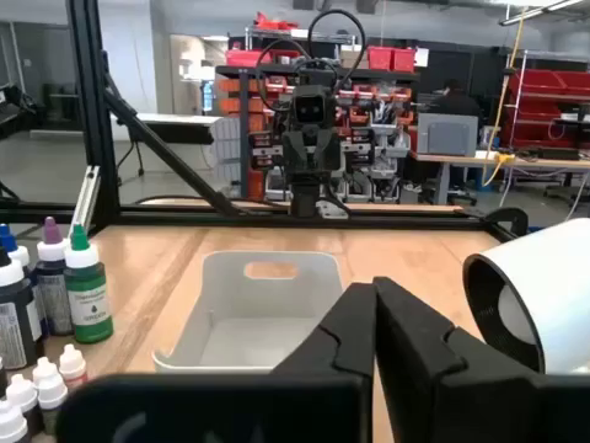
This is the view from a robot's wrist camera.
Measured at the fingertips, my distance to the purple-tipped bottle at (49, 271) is 392 millimeters.
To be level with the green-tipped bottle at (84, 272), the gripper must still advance 234 millimeters.
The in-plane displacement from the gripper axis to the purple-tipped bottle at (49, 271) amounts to 284 millimeters to the left and 121 millimeters down.
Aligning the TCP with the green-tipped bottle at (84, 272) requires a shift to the left.
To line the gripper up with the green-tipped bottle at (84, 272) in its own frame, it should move 245 millimeters to the left and 118 millimeters down.
